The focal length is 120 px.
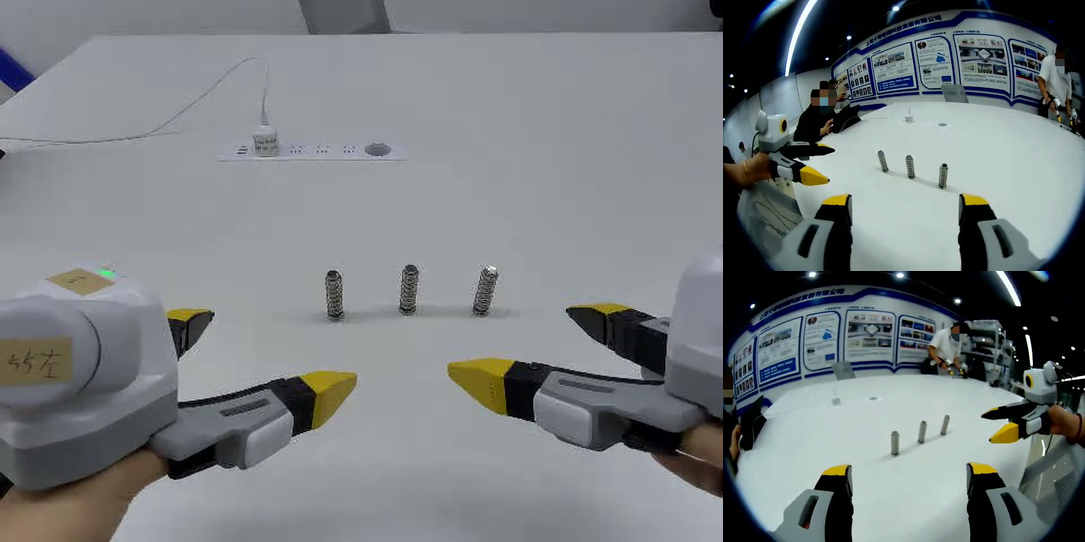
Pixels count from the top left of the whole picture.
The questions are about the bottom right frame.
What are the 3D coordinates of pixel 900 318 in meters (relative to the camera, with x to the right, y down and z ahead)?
(-0.134, -1.823, 1.877)

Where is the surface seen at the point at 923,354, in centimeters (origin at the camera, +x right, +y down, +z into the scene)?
(37.6, -126.3, 251.5)

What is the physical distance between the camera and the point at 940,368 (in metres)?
1.463

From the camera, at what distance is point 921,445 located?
0.907 feet

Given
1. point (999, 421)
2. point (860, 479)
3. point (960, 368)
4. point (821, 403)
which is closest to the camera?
point (860, 479)

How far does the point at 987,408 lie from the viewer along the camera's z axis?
1.765 ft

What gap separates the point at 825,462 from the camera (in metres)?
0.192

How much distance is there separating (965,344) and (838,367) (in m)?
2.569

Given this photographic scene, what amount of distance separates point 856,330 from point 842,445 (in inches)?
84.28

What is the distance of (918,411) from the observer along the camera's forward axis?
1.457 ft

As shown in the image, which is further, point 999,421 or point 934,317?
point 934,317

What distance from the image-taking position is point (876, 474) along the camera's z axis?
0.191 metres

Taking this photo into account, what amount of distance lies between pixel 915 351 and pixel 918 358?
7.07 inches

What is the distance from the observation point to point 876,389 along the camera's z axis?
2.250 feet

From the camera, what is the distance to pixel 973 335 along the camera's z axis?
219.4cm

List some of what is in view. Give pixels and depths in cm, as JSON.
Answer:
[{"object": "person", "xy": [945, 347], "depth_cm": 138.4}]

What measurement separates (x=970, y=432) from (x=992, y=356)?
2127 mm

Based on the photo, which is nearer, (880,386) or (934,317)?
(880,386)
